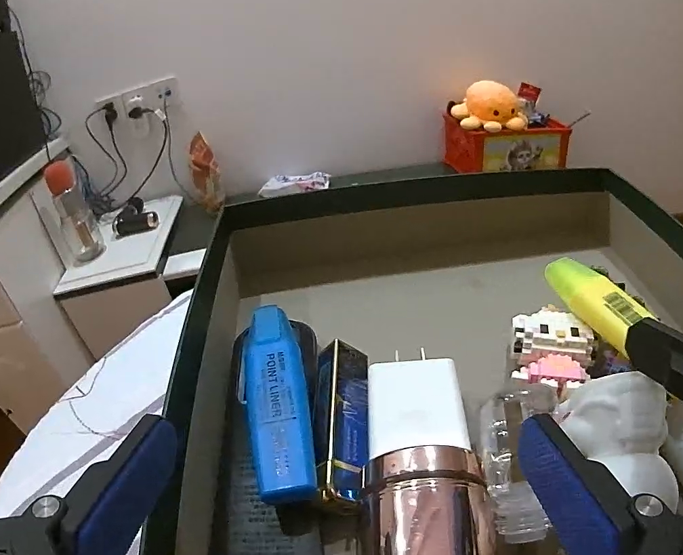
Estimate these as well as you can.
Of the spot at (448, 520) and the spot at (263, 326), is the latter farther from the camera? Reply YES or NO. -> YES
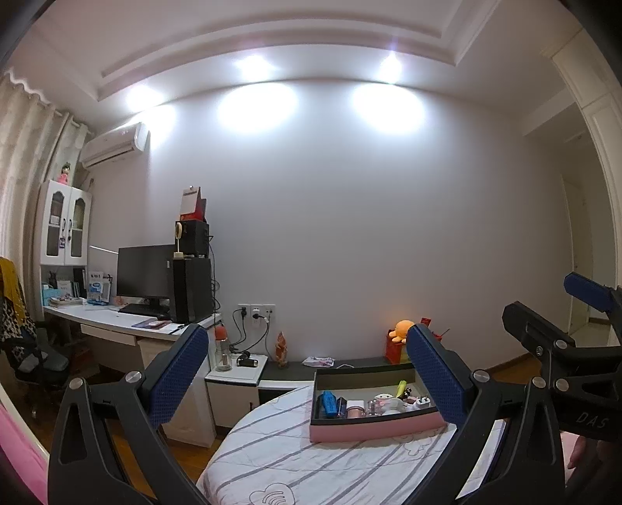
Of the spot at (429, 383) and the spot at (307, 318), is the latter farther from the camera? Reply YES or NO. -> YES
